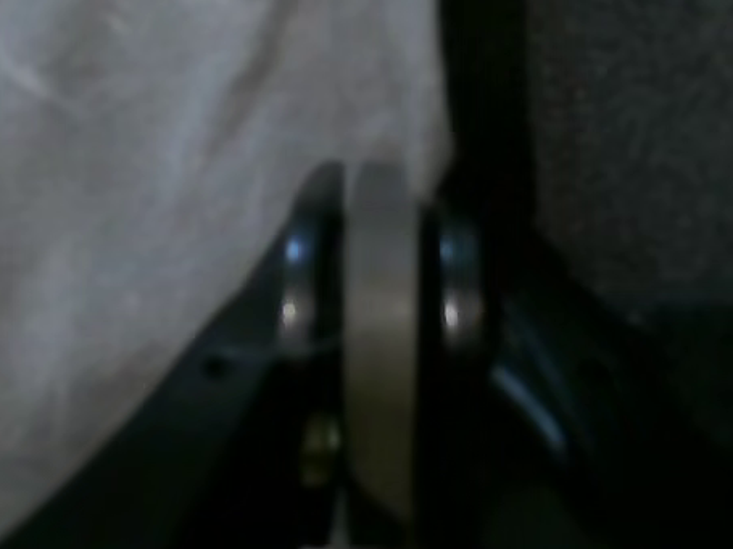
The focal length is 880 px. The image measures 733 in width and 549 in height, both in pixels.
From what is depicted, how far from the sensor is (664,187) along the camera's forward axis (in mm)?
112

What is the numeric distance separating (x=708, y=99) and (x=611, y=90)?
1.2 cm

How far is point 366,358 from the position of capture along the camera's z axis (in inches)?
3.56

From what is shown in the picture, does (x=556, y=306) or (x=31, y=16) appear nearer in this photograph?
(x=556, y=306)

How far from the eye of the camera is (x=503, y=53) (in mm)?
118

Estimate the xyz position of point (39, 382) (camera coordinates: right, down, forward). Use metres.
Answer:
(-0.050, 0.017, 0.138)

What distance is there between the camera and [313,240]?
3.84 inches

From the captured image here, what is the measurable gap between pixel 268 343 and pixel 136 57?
0.064m

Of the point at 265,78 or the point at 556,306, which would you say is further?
the point at 265,78

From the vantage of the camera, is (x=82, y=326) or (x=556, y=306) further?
(x=82, y=326)

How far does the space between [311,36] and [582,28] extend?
37 millimetres

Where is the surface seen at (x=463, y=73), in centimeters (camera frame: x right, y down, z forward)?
(1.3, -2.7, 11.8)

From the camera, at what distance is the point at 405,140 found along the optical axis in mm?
118

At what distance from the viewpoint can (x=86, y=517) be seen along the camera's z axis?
2.64 inches

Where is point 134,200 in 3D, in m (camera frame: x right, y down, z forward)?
(-0.034, -0.011, 0.133)

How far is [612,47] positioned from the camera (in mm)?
114

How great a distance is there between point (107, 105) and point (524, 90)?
62 mm

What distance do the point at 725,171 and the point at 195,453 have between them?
0.075m

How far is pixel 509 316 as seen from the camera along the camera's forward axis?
0.090 meters

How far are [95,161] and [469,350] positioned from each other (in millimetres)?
72

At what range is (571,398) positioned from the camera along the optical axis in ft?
0.254
